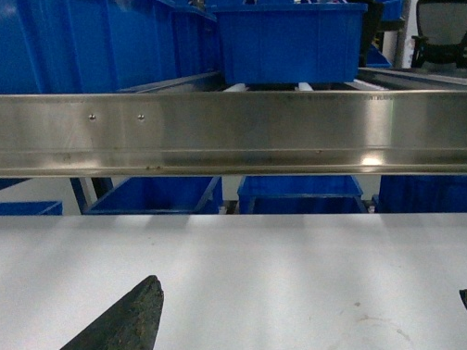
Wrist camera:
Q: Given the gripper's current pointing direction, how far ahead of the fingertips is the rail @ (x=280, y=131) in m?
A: 0.347 meters
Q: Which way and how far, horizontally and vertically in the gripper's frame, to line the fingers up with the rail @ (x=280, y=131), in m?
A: 0.018 meters to the left / 0.079 meters down
